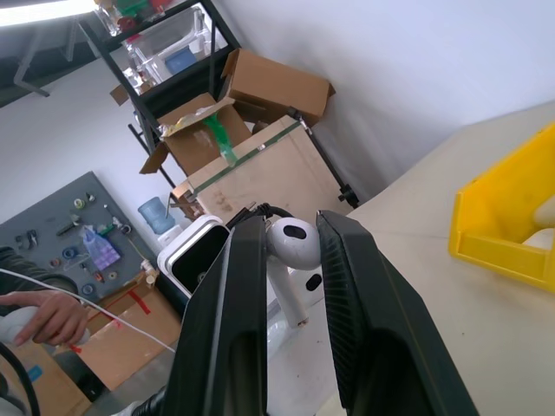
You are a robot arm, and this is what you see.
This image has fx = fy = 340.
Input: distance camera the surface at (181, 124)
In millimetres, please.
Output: Approximately 1070 millimetres
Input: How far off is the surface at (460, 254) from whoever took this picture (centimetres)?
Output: Approximately 34.9 centimetres
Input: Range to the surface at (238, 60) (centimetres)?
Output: Approximately 111.7 centimetres
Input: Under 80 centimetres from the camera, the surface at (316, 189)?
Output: No
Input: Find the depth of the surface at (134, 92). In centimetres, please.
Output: Approximately 137.0 centimetres
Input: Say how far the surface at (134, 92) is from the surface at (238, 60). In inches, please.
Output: Approximately 20.3 inches
